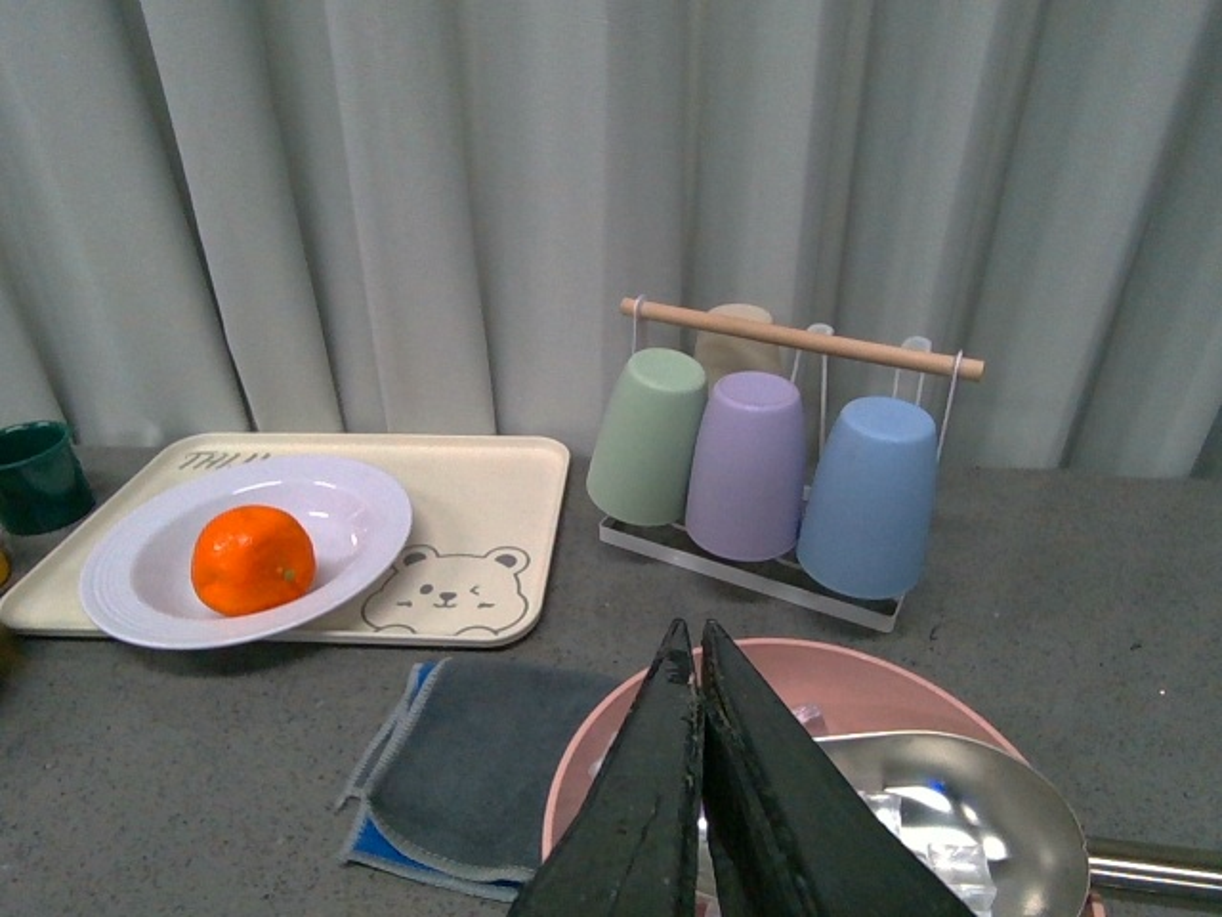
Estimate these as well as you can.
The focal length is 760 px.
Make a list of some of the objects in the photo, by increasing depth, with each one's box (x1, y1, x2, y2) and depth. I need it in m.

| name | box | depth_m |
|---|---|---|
| metal ladle | [815, 732, 1222, 917] | 0.273 |
| pink bowl | [542, 638, 1022, 858] | 0.359 |
| dark gray cloth | [346, 657, 617, 900] | 0.398 |
| blue cup | [796, 397, 938, 600] | 0.446 |
| purple cup | [685, 371, 806, 562] | 0.479 |
| orange fruit | [191, 504, 317, 617] | 0.494 |
| green cup | [586, 348, 706, 525] | 0.514 |
| white plate | [80, 457, 412, 650] | 0.523 |
| cup drying rack | [600, 296, 985, 632] | 0.537 |
| beige cup | [693, 304, 785, 392] | 0.574 |
| beige bear tray | [0, 434, 569, 648] | 0.576 |
| green cup | [0, 420, 95, 535] | 0.620 |

